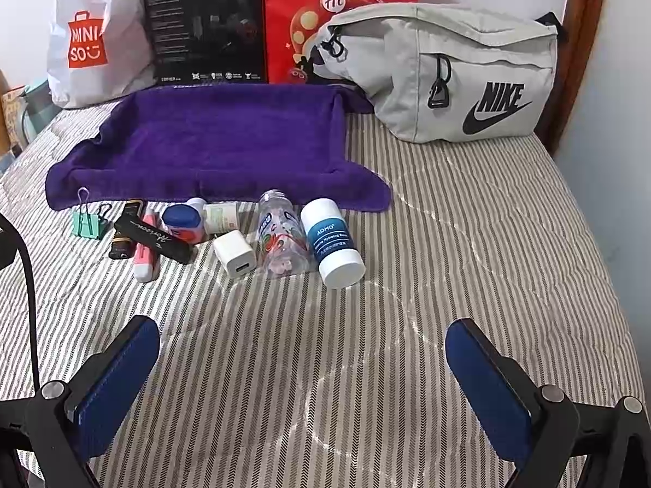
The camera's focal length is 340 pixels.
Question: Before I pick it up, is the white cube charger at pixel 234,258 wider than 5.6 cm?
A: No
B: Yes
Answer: A

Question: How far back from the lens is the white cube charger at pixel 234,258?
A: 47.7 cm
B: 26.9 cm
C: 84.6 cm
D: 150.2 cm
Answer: B

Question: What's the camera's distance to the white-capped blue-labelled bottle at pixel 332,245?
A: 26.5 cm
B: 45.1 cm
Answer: A

